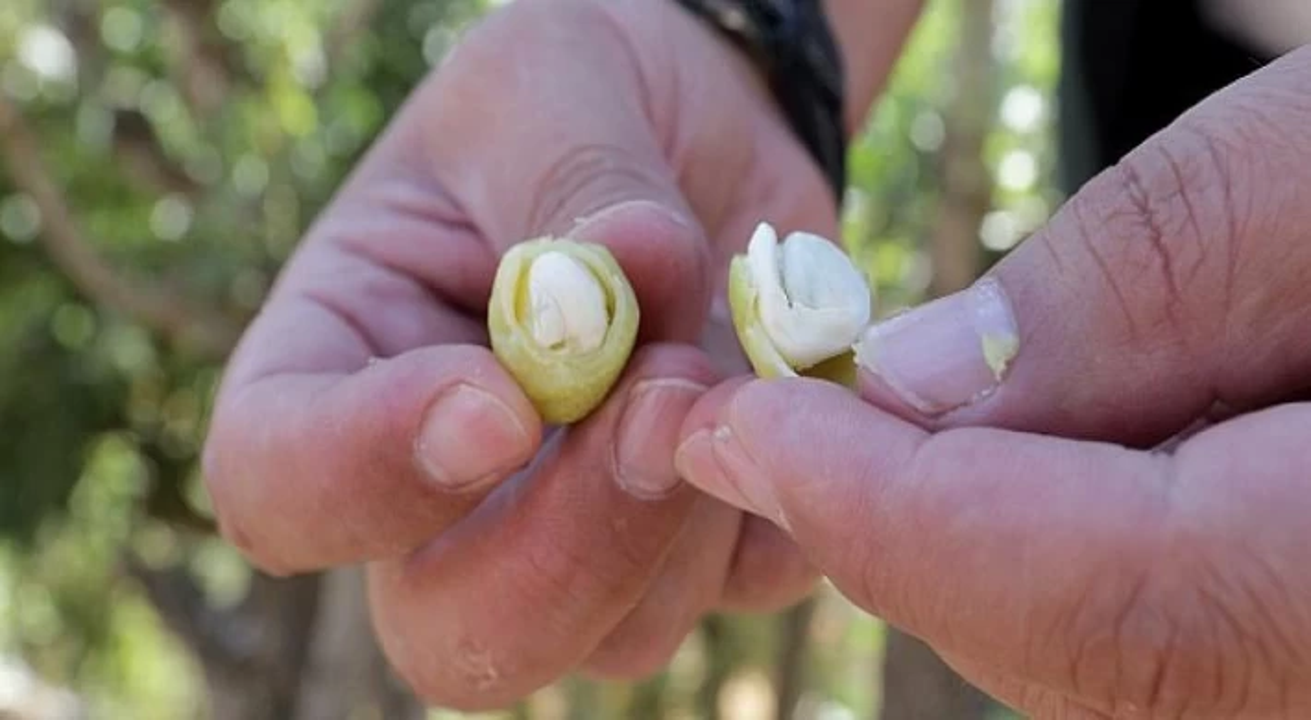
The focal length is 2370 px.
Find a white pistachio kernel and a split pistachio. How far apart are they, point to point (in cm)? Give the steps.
White pistachio kernel: at (807, 296), depth ≈ 23.4 cm
Split pistachio: at (562, 324), depth ≈ 23.7 cm
Offset in the image plane ≈ 2.4 cm
Depth offset = 23.7 − 23.4 = 0.3 cm
Straight-line distance = √(offset in the image plane² + depth offset²) = √(2.4² + 0.3²) = 2.4 cm
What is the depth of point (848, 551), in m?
0.20
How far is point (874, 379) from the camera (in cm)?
21.0
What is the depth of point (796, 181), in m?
0.32
